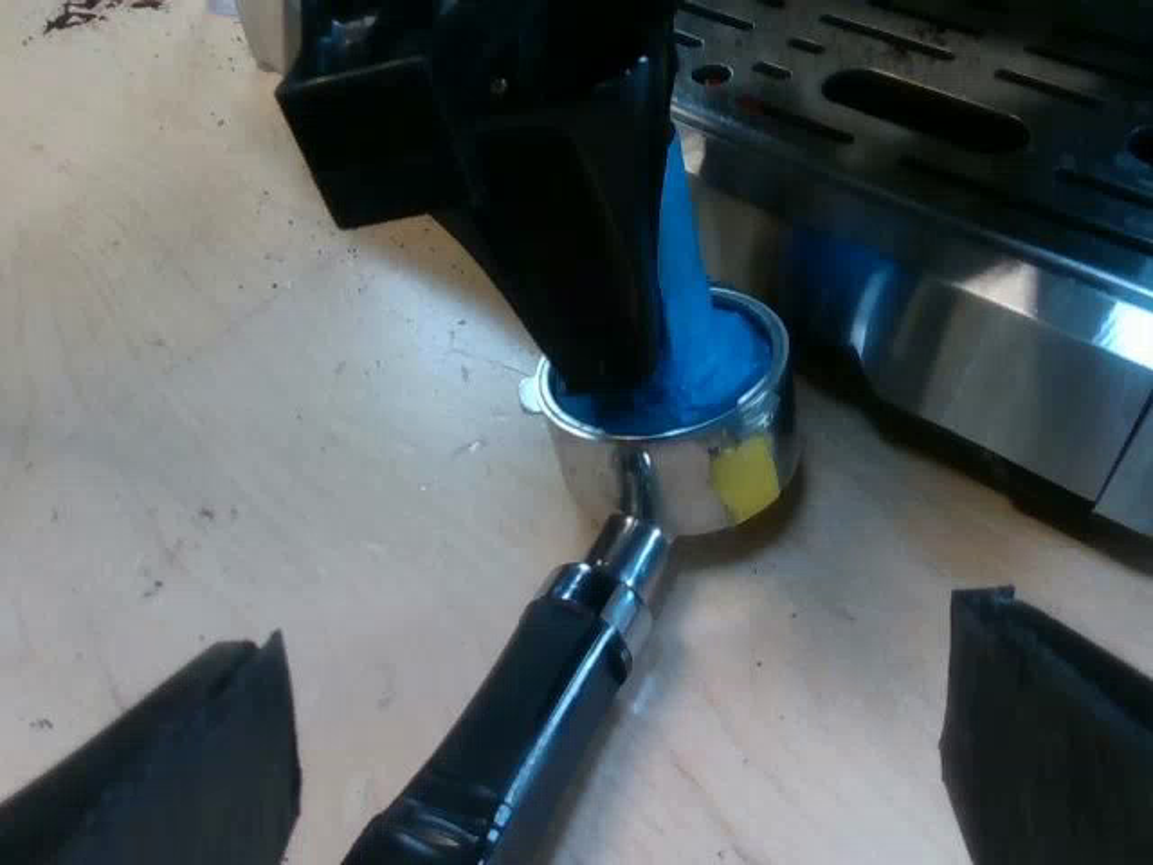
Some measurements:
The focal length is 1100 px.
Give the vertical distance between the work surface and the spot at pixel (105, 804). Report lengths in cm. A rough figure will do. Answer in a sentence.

Its height is 15 cm.

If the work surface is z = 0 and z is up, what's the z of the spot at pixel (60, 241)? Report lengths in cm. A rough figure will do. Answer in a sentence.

It's 0 cm up.

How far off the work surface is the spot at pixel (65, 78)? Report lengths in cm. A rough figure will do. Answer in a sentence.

Its height is 0 cm.

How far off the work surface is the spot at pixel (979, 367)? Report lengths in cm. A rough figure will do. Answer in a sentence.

It's 4 cm up.

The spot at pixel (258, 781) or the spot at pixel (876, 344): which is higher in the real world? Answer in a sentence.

The spot at pixel (258, 781) is higher.

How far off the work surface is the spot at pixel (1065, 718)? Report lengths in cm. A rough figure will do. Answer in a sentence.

It's 14 cm up.

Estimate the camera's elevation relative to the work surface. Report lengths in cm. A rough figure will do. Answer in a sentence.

It's 22 cm up.

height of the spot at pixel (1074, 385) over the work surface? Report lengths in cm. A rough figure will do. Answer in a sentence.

Its height is 4 cm.

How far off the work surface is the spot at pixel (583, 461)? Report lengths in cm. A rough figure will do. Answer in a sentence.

Its height is 3 cm.

